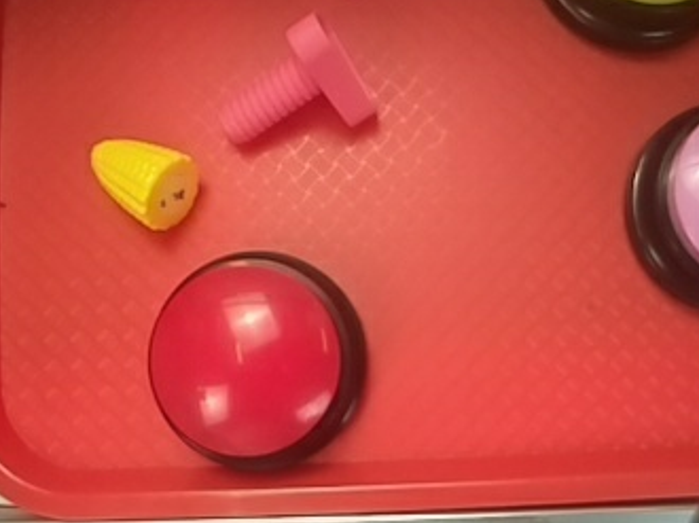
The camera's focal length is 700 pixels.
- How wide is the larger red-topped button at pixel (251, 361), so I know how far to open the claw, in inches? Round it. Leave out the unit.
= 3
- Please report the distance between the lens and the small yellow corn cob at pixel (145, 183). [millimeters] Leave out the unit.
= 261
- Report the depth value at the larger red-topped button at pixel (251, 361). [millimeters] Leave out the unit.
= 256
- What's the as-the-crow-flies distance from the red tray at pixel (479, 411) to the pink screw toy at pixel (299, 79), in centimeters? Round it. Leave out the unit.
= 15
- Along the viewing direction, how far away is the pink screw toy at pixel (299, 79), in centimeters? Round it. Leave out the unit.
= 27
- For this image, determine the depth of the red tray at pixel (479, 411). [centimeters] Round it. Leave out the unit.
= 29
